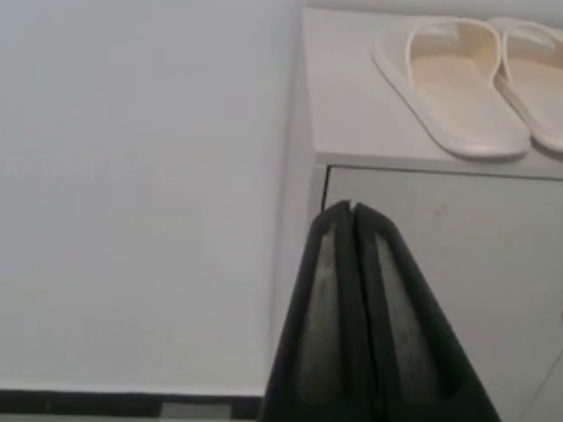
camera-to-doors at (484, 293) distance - 51.3 centimetres
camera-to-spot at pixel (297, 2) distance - 66.9 centimetres
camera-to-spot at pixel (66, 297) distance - 92.5 centimetres
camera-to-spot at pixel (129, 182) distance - 79.9 centimetres
